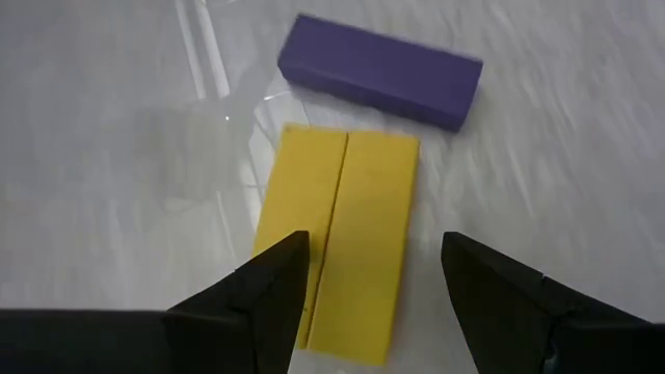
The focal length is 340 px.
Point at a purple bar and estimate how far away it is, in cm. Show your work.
Position in the image: (379, 71)
Opposite edges: (285, 42), (473, 98)
Apparent span = √((473 - 285)² + (98 - 42)²) = 196 px
True span ≈ 7.7 cm
Distance = focal length · true span / apparent span = 340 · 7.7 / 196 = 13.4 cm
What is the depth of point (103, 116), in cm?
15.3
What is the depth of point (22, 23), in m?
0.173
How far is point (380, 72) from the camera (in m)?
0.128
